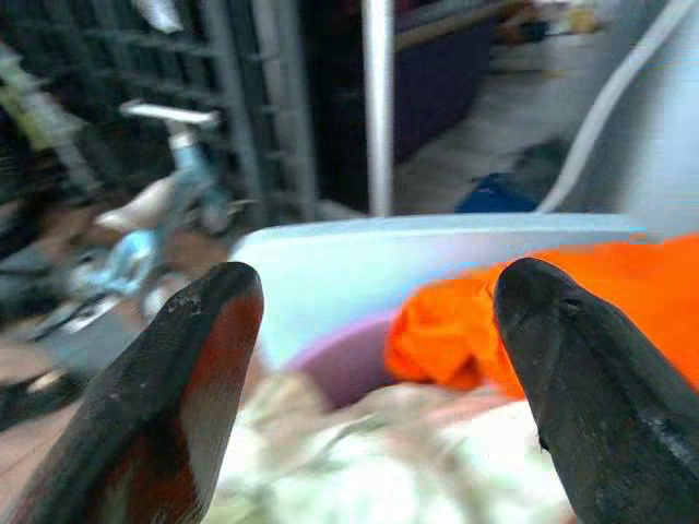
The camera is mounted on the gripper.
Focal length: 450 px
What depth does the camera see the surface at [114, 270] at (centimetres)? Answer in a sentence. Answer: By my estimate, the surface at [114, 270] is 110.0 cm from the camera.
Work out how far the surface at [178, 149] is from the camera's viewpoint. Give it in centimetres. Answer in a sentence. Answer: Measured from the camera, the surface at [178, 149] is 115.1 cm away.
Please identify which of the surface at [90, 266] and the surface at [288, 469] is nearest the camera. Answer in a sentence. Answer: Out of the surface at [90, 266] and the surface at [288, 469], closest to the camera is the surface at [288, 469].
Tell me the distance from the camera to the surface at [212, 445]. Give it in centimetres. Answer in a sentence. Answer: From the viewpoint of this photo, the surface at [212, 445] is 7.3 cm away.
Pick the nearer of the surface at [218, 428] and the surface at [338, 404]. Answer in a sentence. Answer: Depth-wise, of the surface at [218, 428] and the surface at [338, 404], the nearer is the surface at [218, 428].
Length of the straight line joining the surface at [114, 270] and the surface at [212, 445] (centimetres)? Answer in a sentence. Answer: Measured in 3D, the distance from the surface at [114, 270] to the surface at [212, 445] is 117.9 cm.
